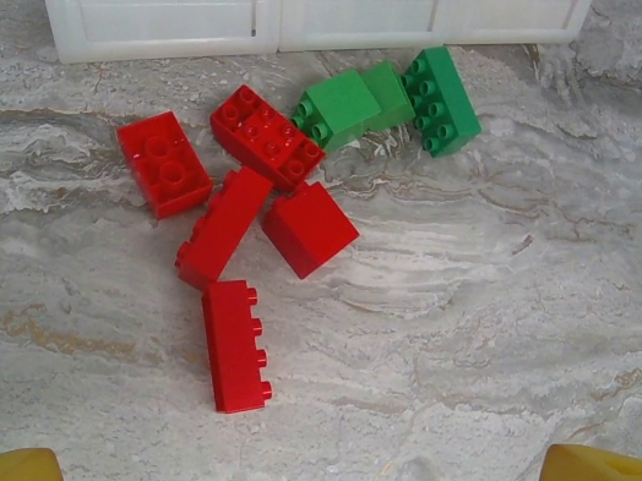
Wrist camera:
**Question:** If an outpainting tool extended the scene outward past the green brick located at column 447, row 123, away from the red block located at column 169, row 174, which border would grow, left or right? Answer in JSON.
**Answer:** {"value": "right"}

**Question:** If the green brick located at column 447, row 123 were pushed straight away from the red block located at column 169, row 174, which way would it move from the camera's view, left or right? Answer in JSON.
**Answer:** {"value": "right"}

